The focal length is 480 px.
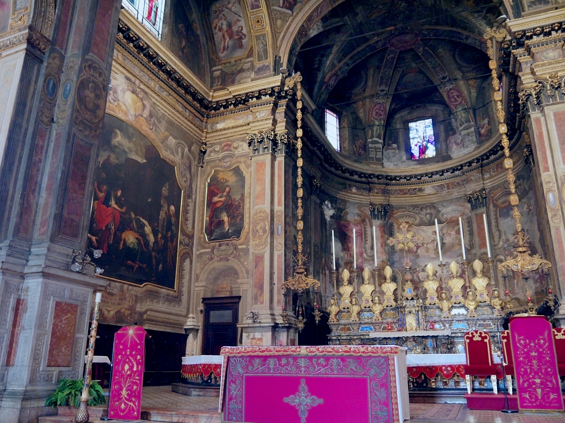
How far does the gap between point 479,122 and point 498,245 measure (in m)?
5.47

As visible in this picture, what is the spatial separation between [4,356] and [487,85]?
19083 millimetres

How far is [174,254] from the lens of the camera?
13.8 metres

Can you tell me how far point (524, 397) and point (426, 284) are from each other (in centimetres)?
587

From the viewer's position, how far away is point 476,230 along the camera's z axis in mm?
18705

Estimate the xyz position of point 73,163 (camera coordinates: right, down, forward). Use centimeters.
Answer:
(-366, -84, 848)

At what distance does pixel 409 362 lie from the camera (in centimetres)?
925

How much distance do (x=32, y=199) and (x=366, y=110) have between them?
16.5 m

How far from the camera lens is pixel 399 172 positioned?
20.9 m

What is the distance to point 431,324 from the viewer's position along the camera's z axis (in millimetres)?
12923

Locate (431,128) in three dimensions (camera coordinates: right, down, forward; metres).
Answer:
(6.69, -3.73, 21.69)

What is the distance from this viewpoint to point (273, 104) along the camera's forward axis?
15.1 meters

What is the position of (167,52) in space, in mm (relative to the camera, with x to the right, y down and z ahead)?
(-3291, -4561, 13881)

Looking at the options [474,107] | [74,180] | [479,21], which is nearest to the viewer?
[74,180]

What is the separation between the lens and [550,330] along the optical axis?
25.2 ft

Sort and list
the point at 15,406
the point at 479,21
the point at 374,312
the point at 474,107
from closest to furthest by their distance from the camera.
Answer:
1. the point at 15,406
2. the point at 374,312
3. the point at 479,21
4. the point at 474,107

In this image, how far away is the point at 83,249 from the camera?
27.4 ft

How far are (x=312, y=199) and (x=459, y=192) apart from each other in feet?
21.8

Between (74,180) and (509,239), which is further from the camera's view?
(509,239)

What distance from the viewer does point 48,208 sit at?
803cm

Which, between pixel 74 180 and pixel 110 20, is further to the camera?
pixel 110 20

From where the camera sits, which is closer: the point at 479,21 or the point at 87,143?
the point at 87,143

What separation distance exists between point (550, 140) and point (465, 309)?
15.7ft
